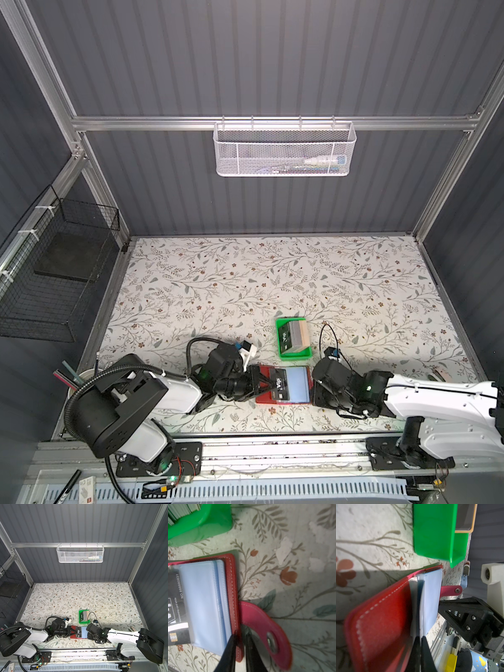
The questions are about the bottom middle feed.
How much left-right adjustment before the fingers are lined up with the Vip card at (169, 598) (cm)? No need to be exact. Left by 8 cm
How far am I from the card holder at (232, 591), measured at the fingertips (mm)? 47 mm
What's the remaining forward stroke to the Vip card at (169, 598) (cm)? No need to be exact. 3 cm
